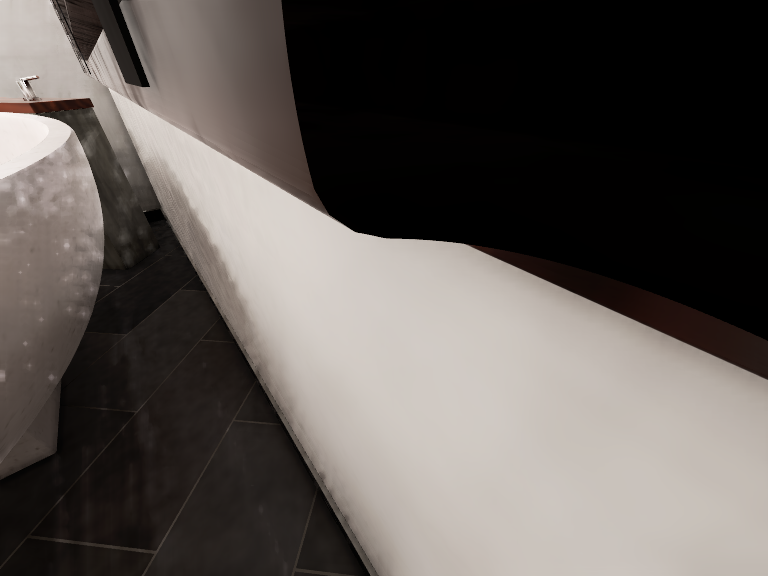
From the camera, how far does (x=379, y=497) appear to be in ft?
1.079

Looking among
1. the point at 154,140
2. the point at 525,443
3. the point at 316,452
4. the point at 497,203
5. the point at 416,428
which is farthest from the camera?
the point at 154,140

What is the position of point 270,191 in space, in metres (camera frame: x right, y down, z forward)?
(-0.090, -0.076, 0.237)

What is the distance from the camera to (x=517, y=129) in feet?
0.178

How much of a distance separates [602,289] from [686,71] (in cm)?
3.9

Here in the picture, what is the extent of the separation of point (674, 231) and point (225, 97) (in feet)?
0.117

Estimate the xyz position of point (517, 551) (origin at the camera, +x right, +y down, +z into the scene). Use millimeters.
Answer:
(67, 132, 150)

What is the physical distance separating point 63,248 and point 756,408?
0.749m

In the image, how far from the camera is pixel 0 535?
65.8 centimetres

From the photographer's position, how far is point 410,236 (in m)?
0.020

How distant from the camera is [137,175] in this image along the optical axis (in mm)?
1888

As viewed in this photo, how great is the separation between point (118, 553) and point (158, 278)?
1.179 m

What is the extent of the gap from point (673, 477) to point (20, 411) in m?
0.725

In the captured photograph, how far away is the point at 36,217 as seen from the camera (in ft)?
1.437

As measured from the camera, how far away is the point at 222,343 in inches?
44.28

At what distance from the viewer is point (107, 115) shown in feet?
5.545

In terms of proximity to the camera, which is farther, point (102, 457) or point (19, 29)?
point (19, 29)

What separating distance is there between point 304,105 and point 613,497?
161 mm

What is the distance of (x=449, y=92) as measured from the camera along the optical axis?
63mm

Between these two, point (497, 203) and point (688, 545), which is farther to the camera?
point (688, 545)

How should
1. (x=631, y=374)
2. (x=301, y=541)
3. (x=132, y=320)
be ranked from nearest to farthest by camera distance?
1. (x=631, y=374)
2. (x=301, y=541)
3. (x=132, y=320)

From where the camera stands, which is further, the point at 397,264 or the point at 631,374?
the point at 397,264

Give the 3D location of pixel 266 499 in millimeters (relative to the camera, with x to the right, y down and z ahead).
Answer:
(-280, 504, 714)
